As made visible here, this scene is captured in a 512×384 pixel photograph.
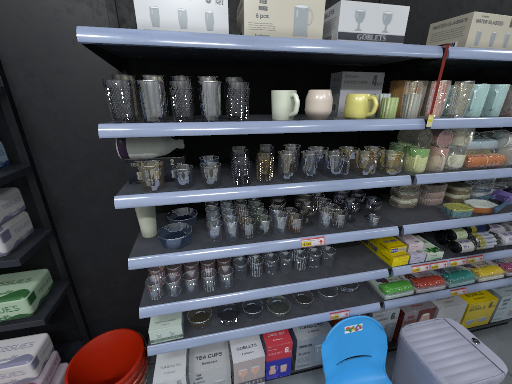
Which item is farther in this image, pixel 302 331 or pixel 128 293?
pixel 128 293

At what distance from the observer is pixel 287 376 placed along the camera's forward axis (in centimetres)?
134.7

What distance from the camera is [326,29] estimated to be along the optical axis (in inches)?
33.46

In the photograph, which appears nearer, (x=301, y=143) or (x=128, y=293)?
(x=301, y=143)

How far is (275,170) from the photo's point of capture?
1062 mm

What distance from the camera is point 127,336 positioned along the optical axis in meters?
1.210

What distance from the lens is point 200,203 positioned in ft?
4.056

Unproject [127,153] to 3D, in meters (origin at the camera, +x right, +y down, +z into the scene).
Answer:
(-0.430, -0.129, 0.824)

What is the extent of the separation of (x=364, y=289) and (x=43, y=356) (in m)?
1.540

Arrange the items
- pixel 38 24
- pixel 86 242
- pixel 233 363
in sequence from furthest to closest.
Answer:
pixel 86 242 → pixel 233 363 → pixel 38 24

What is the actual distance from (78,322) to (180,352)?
2.040 ft

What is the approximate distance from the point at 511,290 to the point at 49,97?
8.712ft

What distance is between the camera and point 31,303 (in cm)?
102.7

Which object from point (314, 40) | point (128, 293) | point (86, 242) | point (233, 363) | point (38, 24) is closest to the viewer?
point (314, 40)

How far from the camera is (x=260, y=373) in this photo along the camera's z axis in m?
1.176

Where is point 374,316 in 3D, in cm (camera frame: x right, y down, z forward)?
(63.5, 66.7, 131.9)

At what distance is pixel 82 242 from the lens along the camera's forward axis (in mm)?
1205

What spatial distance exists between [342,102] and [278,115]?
1.127 ft

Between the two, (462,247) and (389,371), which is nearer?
(462,247)

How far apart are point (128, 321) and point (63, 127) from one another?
109.7cm

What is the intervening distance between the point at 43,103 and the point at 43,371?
1.134 m

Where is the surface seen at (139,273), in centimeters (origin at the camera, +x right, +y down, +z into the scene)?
(-63.0, 44.1, 133.2)

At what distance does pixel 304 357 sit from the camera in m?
1.258
